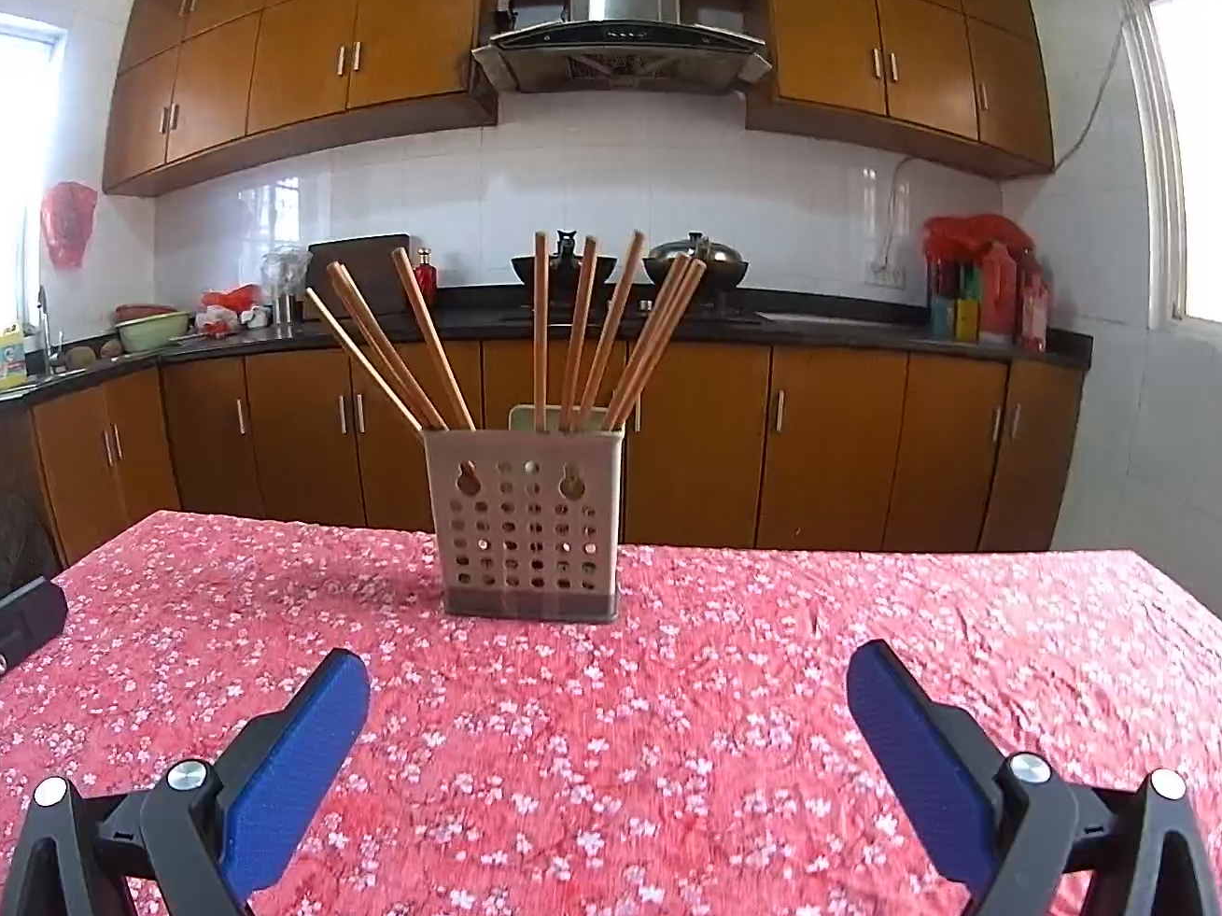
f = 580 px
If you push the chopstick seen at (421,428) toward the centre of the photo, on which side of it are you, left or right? left
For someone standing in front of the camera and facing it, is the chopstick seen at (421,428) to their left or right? right
